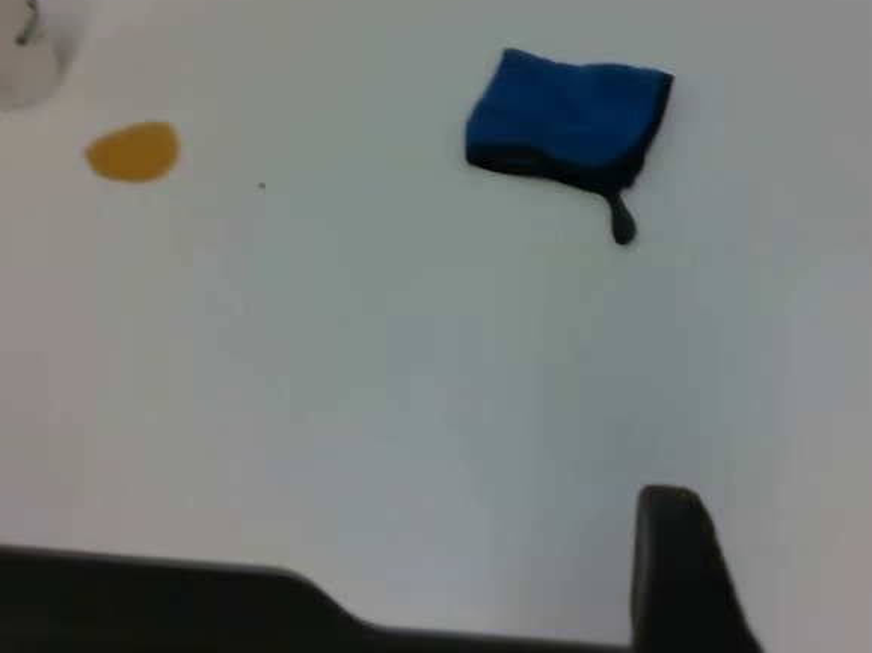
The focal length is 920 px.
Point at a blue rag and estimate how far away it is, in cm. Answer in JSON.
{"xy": [578, 125], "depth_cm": 59.9}
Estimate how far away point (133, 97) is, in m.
0.63
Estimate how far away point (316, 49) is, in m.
0.65
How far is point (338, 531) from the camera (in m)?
0.48
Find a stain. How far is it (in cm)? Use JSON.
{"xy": [139, 154], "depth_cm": 60.4}
